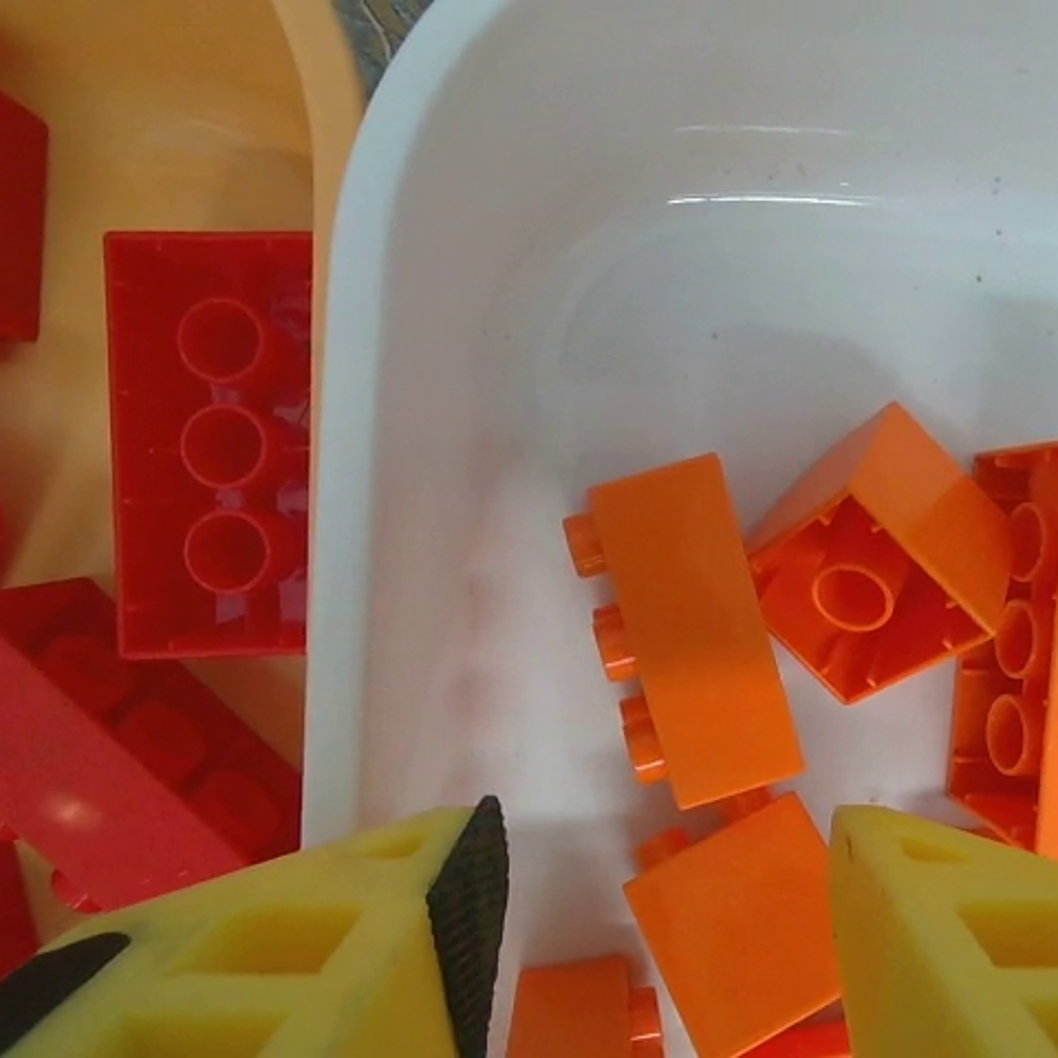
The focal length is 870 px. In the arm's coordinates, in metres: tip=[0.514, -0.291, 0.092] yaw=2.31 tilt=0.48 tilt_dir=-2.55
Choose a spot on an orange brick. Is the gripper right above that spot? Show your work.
Orange brick: at (708, 726)
Going straight down, the gripper lands at: (642, 776)
Gap right in the image: about 0.010 m
Gap up in the image: about 0.008 m
Image right, in the arm's axes = (cos(yaw), sin(yaw)) = (cos(2.31), sin(2.31)) = (-0.674, 0.739)
Image up, in the arm's axes = (-sin(yaw), cos(yaw)) = (-0.739, -0.674)
Move = gap right * image right + gap up * image up = 0.010 * (-0.674, 0.739) + 0.008 * (-0.739, -0.674) = (-0.013, 0.002) m
Goal = tip + move = (0.514, -0.291) + (-0.013, 0.002) = (0.501, -0.289) m
Length of the move = sqrt((-0.013)^2 + 0.002^2) = 0.013 m
Lined up (within 0.02 m)? 0.013 < 0.02, so yes
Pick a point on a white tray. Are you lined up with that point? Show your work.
White tray: at (664, 230)
Going straight down, the gripper lands at: (642, 776)
Gap right in the image: about 0.005 m
Gap up in the image: about 0.087 m
Image right, in the arm's axes = (cos(yaw), sin(yaw)) = (cos(2.31), sin(2.31)) = (-0.674, 0.739)
Image up, in the arm's axes = (-sin(yaw), cos(yaw)) = (-0.739, -0.674)
Move = gap right * image right + gap up * image up = 0.005 * (-0.674, 0.739) + 0.087 * (-0.739, -0.674) = (-0.068, -0.055) m
Goal = tip + move = (0.514, -0.291) + (-0.068, -0.055) = (0.446, -0.346) m
Length of the move = sqrt((-0.068)^2 + (-0.055)^2) = 0.087 m
Lined up (within 0.02 m)? 0.087 >= 0.02, so no
